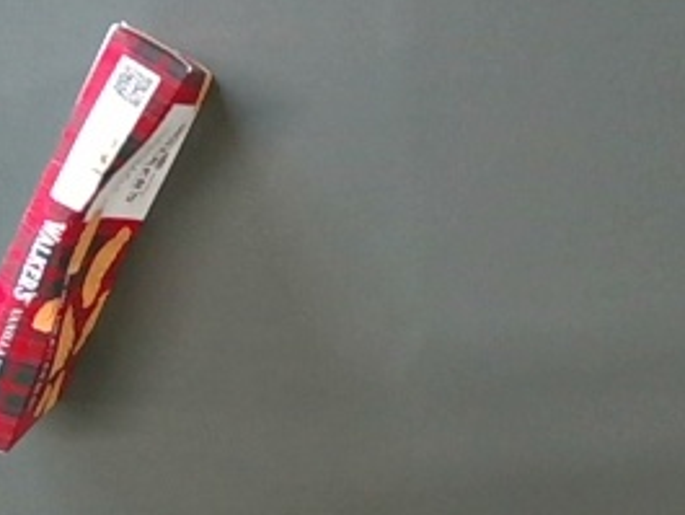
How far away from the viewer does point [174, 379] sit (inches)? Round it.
~23 inches
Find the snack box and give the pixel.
[65, 265]
